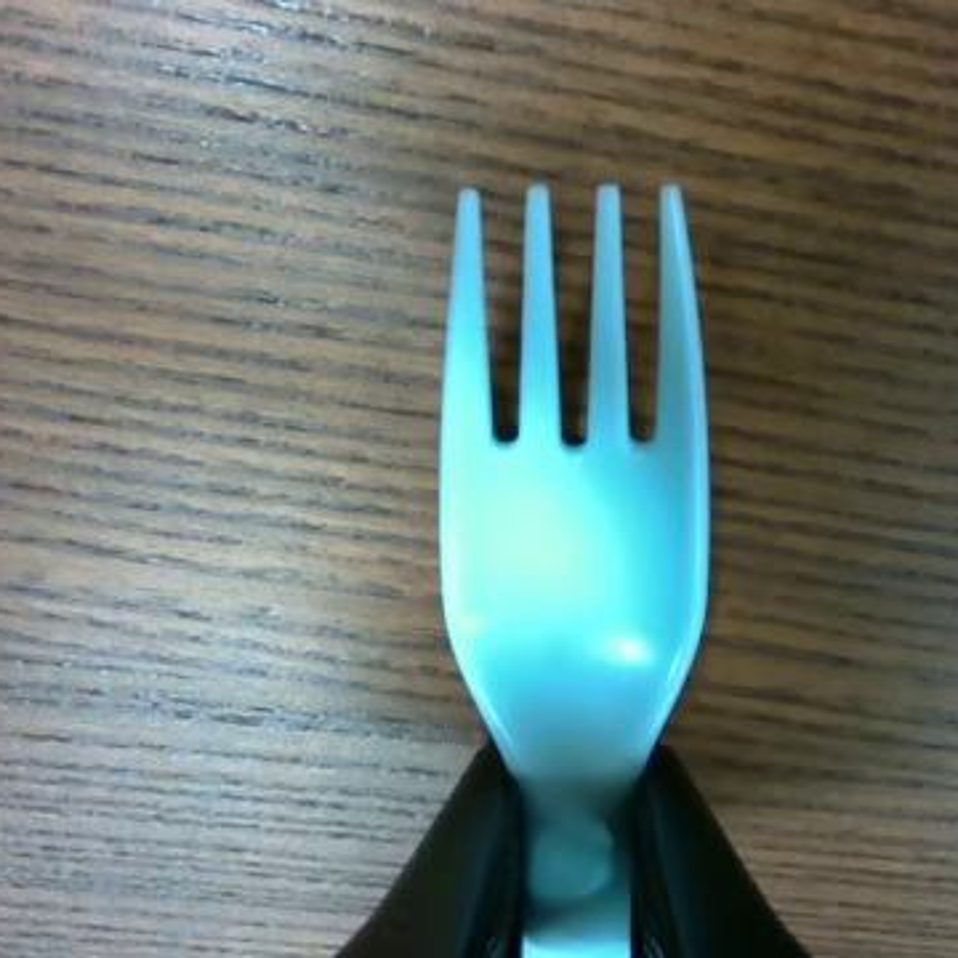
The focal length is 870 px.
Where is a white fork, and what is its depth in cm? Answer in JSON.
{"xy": [573, 520], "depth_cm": 8.2}
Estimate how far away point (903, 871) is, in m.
0.102
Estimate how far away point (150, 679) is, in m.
0.092
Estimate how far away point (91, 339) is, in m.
0.079
